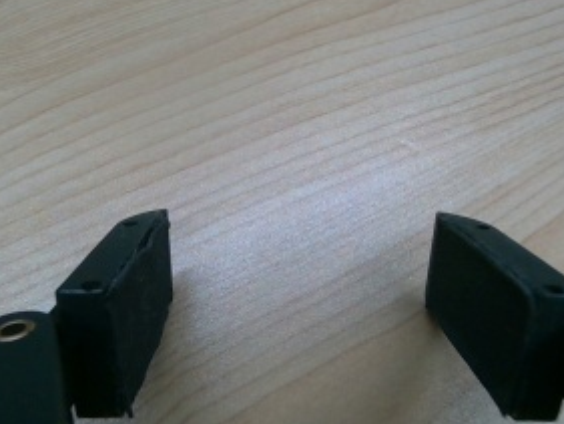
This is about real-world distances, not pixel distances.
Operator: How far off is point (468,246) from point (207,352)?
Robot: 0.060 meters
Operator: Does the camera see point (440,368) at a greater distance than point (191,109)? (Y/N)
Robot: N
Operator: What's the camera depth reading for point (426,348)?
Robot: 0.103 meters
Operator: Give me the direct distance from point (3,322) to point (548,334).
Robot: 0.080 meters
Operator: In three-dimensional space, how far apart are point (191,109) and point (426,348)?
Robot: 0.096 meters
Operator: Is the separation between point (207,352) and the camera under 0.16 meters? (Y/N)
Robot: Y
